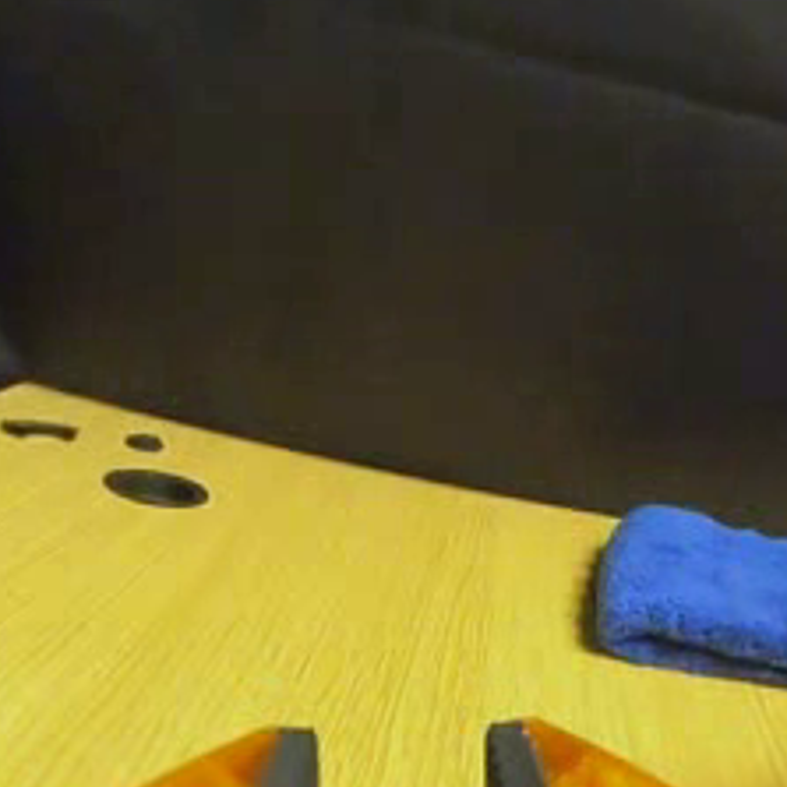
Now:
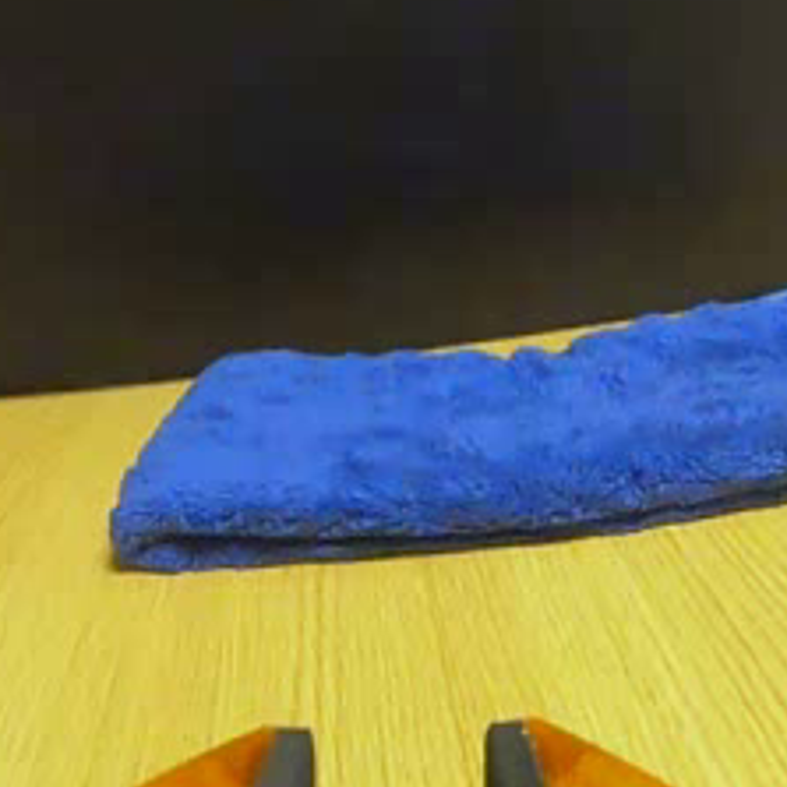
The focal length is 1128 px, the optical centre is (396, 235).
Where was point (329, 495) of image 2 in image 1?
[786, 635]
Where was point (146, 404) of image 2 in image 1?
[559, 519]
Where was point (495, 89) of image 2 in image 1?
out of view
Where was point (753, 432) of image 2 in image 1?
out of view
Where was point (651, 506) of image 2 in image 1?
out of view
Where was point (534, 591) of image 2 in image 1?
out of view
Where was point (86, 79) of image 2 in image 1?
[641, 246]
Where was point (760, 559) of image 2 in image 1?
out of view
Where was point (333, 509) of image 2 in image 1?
out of view
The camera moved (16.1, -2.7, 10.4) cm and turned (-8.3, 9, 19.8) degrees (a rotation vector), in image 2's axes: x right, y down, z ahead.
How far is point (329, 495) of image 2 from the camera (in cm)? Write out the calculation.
In image 1: (786, 635)
Lens distortion: too large to triangulate
Estimated depth ≈ 37.2 cm
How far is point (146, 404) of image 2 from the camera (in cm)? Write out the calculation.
In image 1: (559, 519)
Lens distortion: too large to triangulate
Estimated depth ≈ 55.4 cm
